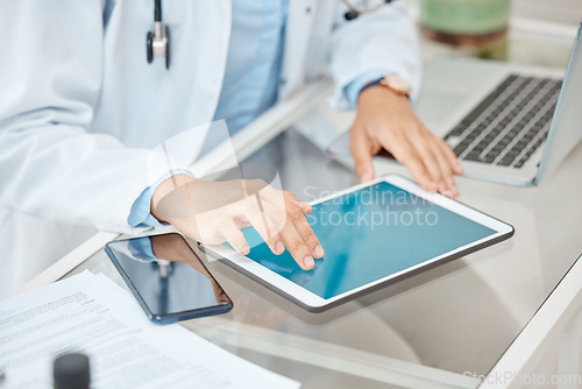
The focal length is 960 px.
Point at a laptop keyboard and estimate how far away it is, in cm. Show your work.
Location: (508, 122)
Edge pixels: (459, 157), (561, 82)
Span in pixels = sqrt((561 - 459)**2 + (157 - 82)**2) = 127 px
True span ~ 15.2 cm
Depth = focal length * true span / span in pixels = 960 * 15.2 / 127 = 114.9 cm
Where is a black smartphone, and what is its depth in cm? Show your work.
Location: (168, 278)
Edge pixels: (109, 242), (225, 312)
Span in pixels = sqrt((225 - 109)**2 + (312 - 242)**2) = 135 px
True span ~ 12.0 cm
Depth = focal length * true span / span in pixels = 960 * 12.0 / 135 = 85.3 cm
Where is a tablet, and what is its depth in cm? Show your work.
Location: (369, 242)
Edge pixels: (215, 256), (511, 226)
Span in pixels = sqrt((511 - 215)**2 + (256 - 226)**2) = 298 px
True span ~ 27.9 cm
Depth = focal length * true span / span in pixels = 960 * 27.9 / 298 = 89.9 cm
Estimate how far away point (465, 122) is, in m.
1.168
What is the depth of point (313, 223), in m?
0.933
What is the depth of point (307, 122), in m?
1.201
